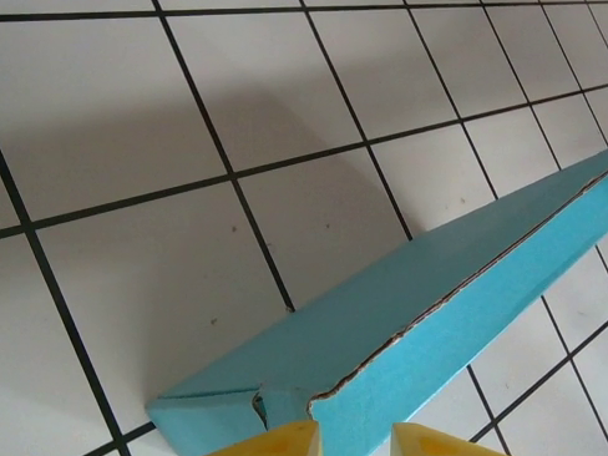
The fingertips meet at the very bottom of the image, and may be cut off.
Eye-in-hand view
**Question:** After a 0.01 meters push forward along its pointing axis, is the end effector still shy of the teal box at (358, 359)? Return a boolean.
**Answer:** true

